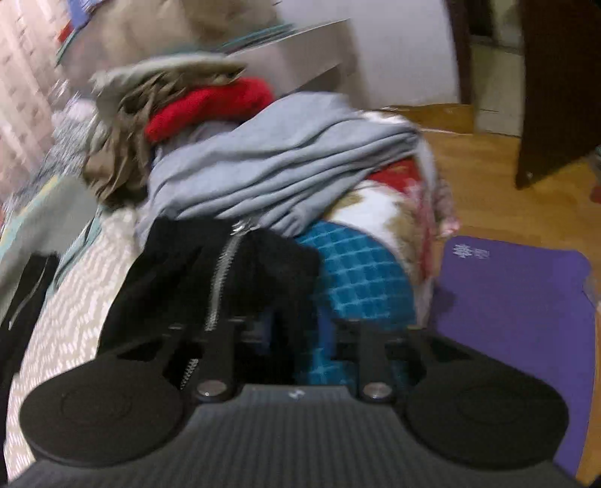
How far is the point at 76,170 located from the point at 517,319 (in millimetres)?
1163

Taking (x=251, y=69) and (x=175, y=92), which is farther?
(x=251, y=69)

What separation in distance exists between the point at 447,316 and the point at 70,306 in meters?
0.791

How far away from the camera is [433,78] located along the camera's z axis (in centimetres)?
103.3

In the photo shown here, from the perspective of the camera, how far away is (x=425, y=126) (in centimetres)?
120.5

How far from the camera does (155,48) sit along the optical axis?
1.429ft

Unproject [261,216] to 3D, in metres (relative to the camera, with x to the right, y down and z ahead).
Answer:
(-0.022, -0.016, 0.199)

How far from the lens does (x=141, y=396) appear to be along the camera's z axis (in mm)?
47

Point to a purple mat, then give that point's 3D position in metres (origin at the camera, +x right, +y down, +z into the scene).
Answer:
(511,300), at (0.611, 0.173, 0.593)

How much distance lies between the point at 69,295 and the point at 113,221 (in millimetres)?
118

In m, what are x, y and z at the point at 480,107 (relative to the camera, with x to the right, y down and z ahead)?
(0.956, -0.668, 1.077)

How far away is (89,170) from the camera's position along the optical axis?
0.320 metres

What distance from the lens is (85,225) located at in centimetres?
39.1

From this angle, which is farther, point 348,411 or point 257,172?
point 257,172

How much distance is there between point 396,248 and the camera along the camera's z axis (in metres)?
0.194

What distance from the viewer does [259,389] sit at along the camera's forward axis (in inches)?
2.19

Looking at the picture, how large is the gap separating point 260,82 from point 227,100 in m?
0.076

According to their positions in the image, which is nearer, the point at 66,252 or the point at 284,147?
the point at 284,147
